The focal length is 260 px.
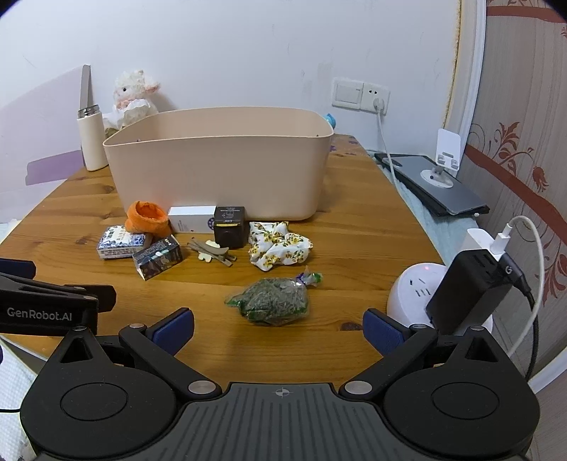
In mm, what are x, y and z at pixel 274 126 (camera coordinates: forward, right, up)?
(433, -15, 217)

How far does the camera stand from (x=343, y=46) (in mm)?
577

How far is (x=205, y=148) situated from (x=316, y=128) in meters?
0.207

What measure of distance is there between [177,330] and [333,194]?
36.4cm

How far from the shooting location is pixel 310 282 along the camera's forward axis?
0.252 m

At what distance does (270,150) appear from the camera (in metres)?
0.269

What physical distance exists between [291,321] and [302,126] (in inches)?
13.56

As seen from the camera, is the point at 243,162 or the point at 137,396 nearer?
the point at 137,396

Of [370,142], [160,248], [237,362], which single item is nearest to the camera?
[237,362]

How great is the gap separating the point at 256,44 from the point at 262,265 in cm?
66.4

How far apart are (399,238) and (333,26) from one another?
2.096 ft

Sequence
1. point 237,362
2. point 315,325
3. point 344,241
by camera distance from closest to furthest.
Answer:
point 237,362 < point 315,325 < point 344,241

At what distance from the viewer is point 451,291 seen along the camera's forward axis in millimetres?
164

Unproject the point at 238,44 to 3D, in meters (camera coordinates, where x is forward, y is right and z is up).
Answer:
(0.573, -0.124, 0.571)

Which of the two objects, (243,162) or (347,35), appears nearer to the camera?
(243,162)

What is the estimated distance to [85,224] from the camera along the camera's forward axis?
1.084 ft

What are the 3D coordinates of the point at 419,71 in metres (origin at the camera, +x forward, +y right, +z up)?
(0.600, 0.421, 0.548)

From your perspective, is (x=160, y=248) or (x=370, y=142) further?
(x=370, y=142)

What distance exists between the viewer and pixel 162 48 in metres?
0.553

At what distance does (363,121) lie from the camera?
726 millimetres

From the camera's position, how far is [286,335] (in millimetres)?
219

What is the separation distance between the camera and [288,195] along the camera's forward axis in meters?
0.311

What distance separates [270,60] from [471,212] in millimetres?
677
